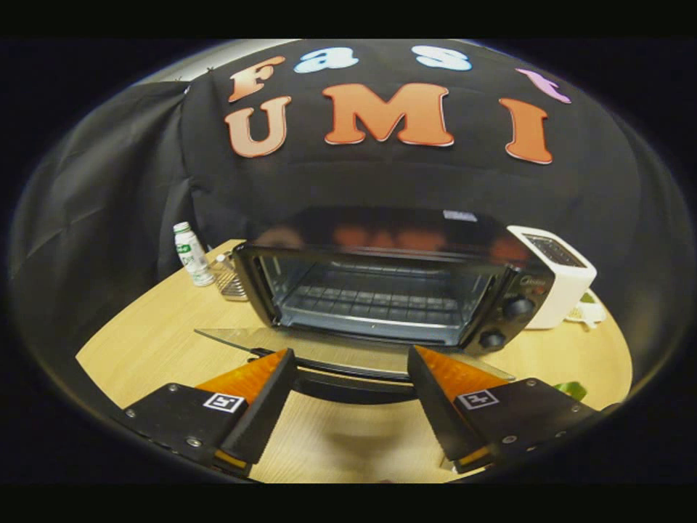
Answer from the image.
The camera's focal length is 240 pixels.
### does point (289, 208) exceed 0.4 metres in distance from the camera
yes

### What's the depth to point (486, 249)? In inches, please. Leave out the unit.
9.2

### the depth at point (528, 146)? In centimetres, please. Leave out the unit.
40.4

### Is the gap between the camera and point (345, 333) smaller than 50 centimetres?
yes

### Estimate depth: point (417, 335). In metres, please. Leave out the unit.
0.326

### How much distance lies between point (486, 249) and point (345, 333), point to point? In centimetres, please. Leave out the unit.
24.5

